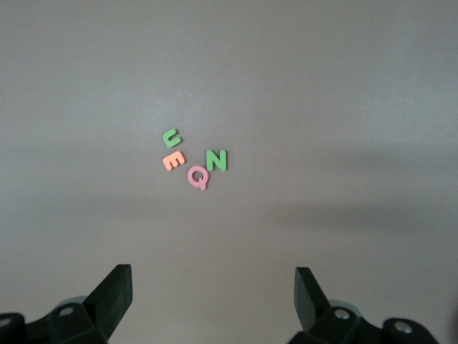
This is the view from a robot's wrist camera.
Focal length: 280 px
Ignoring sideways offset, the small green letter seen at (213, 160) is ahead of the fingertips along the gripper's axis by 263 mm.
In the gripper's frame, the small green letter seen at (213, 160) sits relative to its pointing line, up or down, at 61 mm up.
The lateral correction needed for the pink letter seen at (201, 183) is to the left.
